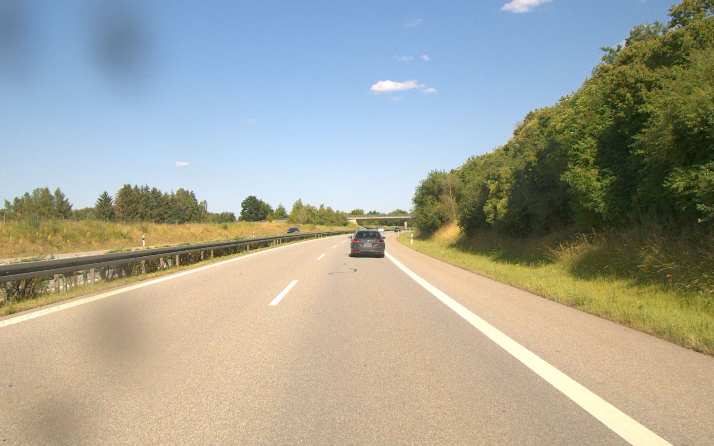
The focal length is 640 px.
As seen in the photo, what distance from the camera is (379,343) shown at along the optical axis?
27.9ft

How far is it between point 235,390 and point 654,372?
4473mm

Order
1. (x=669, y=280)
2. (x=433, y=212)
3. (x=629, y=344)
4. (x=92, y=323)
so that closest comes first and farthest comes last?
1. (x=629, y=344)
2. (x=92, y=323)
3. (x=669, y=280)
4. (x=433, y=212)

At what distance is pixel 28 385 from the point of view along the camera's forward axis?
19.7 feet

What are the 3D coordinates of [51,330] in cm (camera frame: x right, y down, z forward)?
(-434, 145, 911)

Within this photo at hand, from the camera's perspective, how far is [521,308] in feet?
41.2

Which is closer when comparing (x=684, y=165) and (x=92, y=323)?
(x=92, y=323)

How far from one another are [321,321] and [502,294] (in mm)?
6229

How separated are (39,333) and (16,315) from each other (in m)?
2.02

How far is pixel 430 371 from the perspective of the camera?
692 cm

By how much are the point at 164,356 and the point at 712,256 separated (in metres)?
13.6

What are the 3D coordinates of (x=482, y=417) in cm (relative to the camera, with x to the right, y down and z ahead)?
(102, 151, 522)

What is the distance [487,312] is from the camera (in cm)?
1179

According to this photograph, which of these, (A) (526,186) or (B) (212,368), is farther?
(A) (526,186)

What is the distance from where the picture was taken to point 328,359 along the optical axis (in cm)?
748

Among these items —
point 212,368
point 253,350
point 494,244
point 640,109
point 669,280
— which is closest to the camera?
point 212,368

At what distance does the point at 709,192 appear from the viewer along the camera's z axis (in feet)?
49.9

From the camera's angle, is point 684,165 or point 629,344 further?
point 684,165

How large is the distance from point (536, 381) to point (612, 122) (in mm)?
19133

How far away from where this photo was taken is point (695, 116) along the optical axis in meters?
15.8

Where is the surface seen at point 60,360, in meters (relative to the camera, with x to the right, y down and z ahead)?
(-3.29, 1.45, 7.11)

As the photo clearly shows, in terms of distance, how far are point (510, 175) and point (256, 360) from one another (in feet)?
100

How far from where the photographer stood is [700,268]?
16.0m
